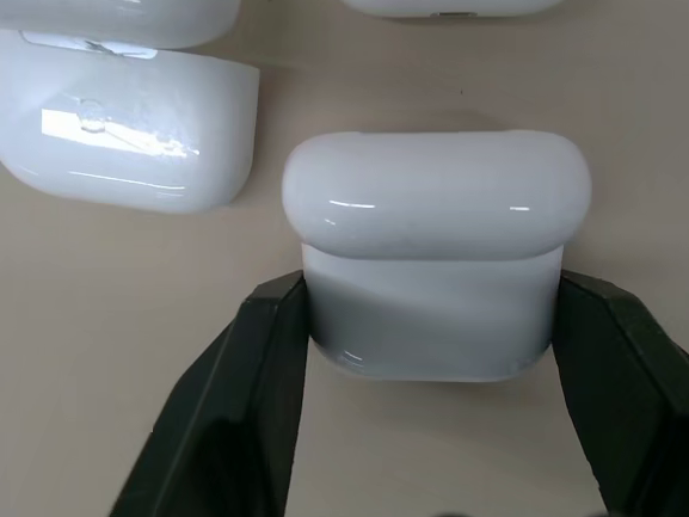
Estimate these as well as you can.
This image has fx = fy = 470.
For a two-finger grasp, how wide is the white case located at (434, 235)? (in mm) Number only.
46

